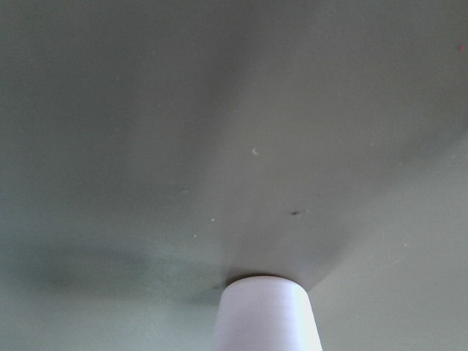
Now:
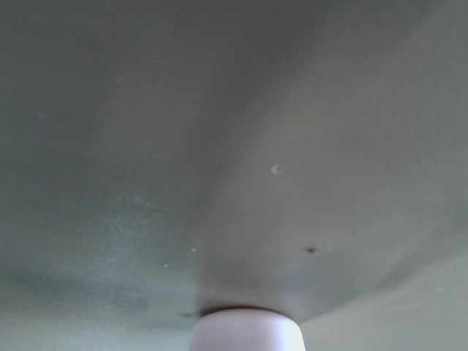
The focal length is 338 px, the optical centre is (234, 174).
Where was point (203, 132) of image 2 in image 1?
[206, 131]
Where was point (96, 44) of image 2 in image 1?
[143, 87]
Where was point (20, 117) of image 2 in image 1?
[102, 131]
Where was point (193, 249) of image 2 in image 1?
[212, 220]
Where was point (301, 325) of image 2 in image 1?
[308, 290]
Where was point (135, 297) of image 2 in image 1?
[175, 270]
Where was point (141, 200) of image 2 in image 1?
[173, 182]
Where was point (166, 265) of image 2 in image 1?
[195, 236]
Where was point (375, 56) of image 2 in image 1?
[291, 77]
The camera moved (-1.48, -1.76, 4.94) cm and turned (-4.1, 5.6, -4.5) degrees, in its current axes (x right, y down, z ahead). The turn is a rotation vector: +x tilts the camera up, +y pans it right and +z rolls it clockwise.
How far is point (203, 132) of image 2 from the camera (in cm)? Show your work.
In image 1: (206, 131)
Lens distortion: small
With the camera's turn undone = (206, 131) rotated by (4.1, -5.6, 4.5) degrees = (176, 102)
Shift in y = 102 - 132 = -30 px
Pixels from centre = 102 - 174 = -72 px
Depth = (focal length * move down - pixels from centre * move ahead) / shift = (338 * (-1.76) - (-72) * 4.94) / (-30) = (-594.88 - (-355.68)) / (-30) = -239.2 / (-30) = 8.0 cm
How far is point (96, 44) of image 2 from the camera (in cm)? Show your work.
In image 1: (143, 87)
Lens distortion: small
With the camera's turn undone = (143, 87) rotated by (4.1, -5.6, 4.5) degrees = (113, 49)
Shift in x = 113 - 96 = 17 px
Pixels from centre = 113 - 234 = -121 px
Depth = (focal length * move right - pixels from centre * move ahead) / shift = (338 * (-1.48) - (-121) * 4.94) / 17 = (-500.24 - (-597.74)) / 17 = 97.5 / 17 = 5.7 cm
